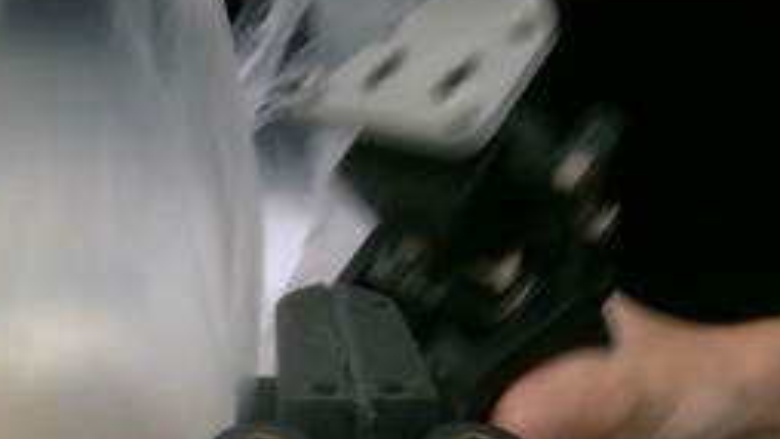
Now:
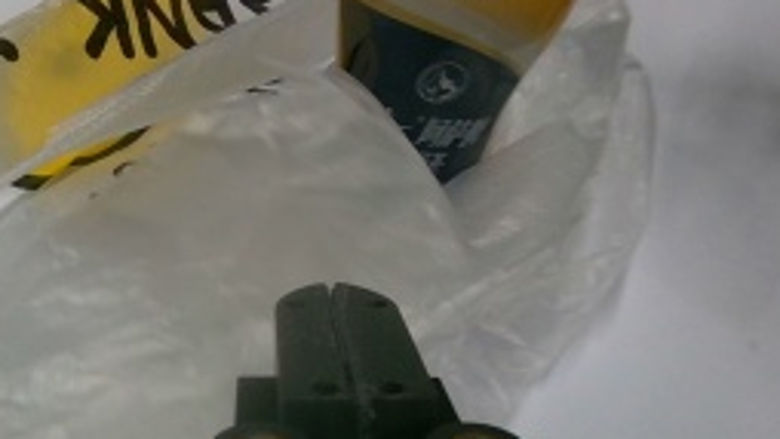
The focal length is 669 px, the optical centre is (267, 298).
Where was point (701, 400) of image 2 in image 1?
out of view
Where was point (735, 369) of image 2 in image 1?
out of view
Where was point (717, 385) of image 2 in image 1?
out of view
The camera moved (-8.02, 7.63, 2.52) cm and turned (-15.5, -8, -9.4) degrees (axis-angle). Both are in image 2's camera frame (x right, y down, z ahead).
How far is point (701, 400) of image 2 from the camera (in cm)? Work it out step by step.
Match in image 1: out of view, so can't triangulate
Estimated depth ≈ 23.2 cm
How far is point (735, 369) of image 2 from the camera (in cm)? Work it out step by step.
Match in image 1: out of view, so can't triangulate
Estimated depth ≈ 24.1 cm
